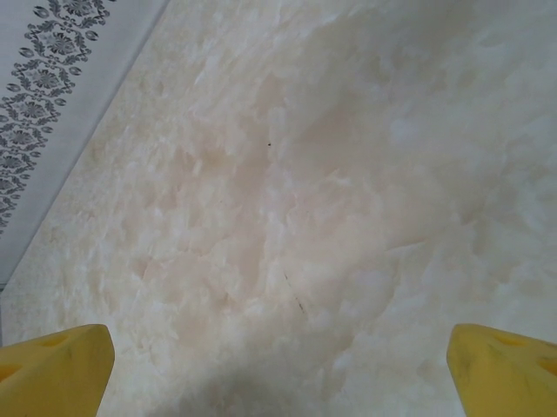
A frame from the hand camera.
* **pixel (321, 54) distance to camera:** 253 millimeters
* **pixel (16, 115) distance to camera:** 494 millimeters
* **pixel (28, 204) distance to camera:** 647 millimeters
